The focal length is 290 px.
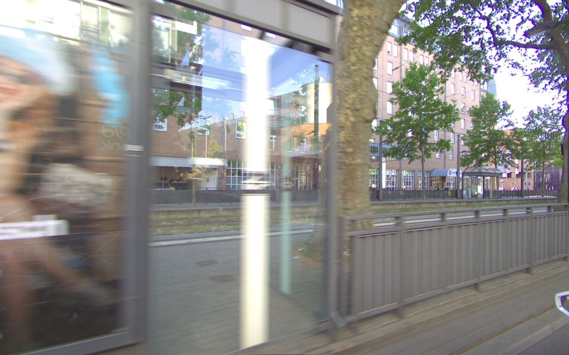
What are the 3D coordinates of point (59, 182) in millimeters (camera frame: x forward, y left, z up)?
(1387, 1081, -13)

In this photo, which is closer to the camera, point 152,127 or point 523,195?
point 152,127

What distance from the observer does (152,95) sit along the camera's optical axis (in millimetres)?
1674

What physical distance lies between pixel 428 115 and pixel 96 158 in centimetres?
2690

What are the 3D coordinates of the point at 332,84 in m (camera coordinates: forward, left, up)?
(2.33, -0.36, 0.73)

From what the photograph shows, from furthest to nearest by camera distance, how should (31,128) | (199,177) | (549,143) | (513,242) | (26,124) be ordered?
(549,143), (199,177), (513,242), (31,128), (26,124)

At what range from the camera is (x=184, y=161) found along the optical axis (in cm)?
179

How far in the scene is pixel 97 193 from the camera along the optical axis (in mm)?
1465

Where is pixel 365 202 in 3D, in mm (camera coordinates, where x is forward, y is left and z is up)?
(4995, -1350, -382)

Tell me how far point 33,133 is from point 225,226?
8.77m

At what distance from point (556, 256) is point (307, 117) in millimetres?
16618

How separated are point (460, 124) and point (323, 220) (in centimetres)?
5829

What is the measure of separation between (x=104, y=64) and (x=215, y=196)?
15.8 metres

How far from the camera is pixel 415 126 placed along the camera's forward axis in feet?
80.2

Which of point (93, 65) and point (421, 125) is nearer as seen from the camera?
point (93, 65)

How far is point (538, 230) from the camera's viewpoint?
4.51m

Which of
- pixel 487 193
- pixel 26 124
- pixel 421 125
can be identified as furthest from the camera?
pixel 487 193

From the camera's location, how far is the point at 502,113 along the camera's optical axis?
32089 mm

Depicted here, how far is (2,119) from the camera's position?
128 centimetres

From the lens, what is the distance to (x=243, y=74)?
2.01 metres

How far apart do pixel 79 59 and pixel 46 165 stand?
520mm

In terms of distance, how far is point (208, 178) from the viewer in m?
29.7

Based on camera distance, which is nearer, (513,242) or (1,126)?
(1,126)
